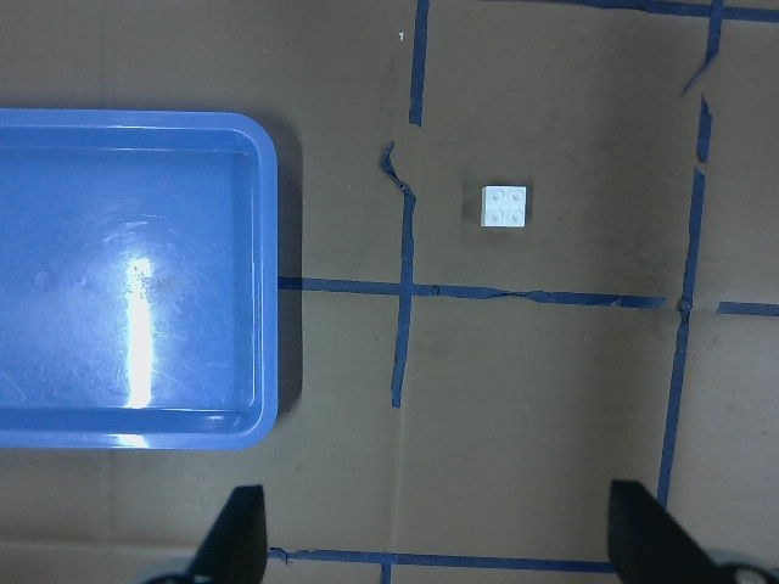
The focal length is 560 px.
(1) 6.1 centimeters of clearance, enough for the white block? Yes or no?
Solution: Yes.
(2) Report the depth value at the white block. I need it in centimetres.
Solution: 44.8 centimeters.
